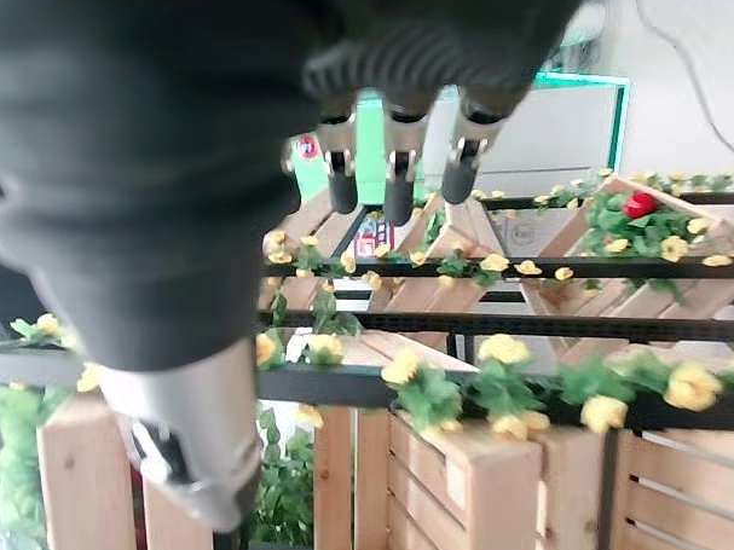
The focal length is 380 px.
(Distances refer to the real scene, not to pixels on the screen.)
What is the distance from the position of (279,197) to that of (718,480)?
1.666ft

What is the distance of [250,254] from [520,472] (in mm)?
390

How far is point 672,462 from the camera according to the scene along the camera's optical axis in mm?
399

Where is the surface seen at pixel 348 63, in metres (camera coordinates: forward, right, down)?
(0.068, -0.003, -0.036)

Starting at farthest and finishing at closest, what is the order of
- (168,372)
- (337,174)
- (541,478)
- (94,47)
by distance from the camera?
(541,478) → (337,174) → (168,372) → (94,47)

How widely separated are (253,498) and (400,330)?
793mm

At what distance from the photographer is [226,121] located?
0.054 m

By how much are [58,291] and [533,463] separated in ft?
1.364

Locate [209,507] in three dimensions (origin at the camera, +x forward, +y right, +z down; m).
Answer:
(0.077, -0.033, 0.049)

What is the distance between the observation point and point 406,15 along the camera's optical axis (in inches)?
2.53

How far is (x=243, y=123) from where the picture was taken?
5.6cm

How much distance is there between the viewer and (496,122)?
147mm

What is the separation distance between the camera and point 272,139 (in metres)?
0.061

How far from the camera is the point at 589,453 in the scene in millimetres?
396

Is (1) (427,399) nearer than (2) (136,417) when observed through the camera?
No

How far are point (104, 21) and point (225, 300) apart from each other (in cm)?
4.0

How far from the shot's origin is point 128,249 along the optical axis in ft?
0.176

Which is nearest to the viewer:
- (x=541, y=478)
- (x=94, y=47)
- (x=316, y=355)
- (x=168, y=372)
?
(x=94, y=47)

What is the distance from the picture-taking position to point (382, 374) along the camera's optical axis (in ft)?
1.389

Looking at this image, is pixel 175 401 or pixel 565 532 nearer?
pixel 175 401

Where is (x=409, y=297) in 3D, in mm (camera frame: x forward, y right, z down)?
(1036, 114, 63)

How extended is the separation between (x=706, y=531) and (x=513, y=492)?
198 millimetres
